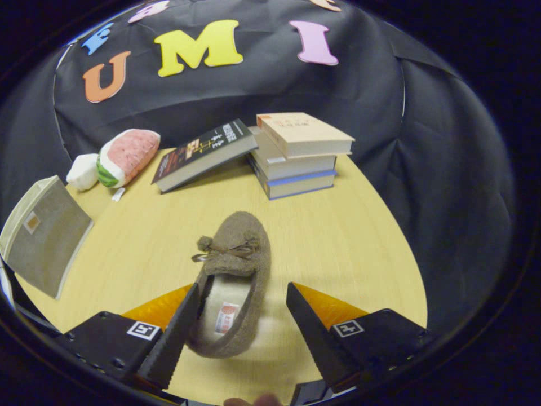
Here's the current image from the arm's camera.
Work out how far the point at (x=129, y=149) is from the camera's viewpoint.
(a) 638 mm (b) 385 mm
b
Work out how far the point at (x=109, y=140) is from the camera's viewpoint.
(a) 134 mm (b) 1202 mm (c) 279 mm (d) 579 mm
d
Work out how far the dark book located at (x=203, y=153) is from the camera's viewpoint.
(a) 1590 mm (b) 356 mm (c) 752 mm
b
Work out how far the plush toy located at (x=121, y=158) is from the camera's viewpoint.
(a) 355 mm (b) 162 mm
a
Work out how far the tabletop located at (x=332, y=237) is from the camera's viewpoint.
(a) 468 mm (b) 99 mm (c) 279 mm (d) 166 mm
c
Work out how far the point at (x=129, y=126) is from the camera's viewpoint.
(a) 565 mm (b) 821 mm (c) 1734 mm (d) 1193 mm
a
